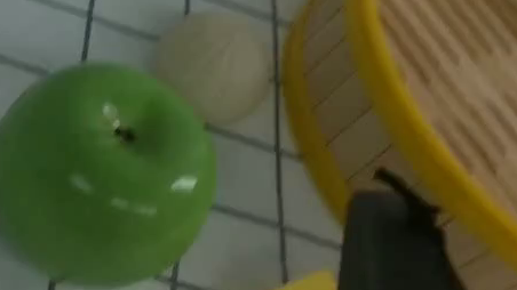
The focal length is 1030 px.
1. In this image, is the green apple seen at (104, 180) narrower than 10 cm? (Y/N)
Y
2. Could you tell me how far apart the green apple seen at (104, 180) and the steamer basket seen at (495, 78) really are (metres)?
0.261 m
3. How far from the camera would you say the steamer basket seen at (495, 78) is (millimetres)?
508 mm
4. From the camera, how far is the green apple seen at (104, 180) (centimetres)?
33.2 cm
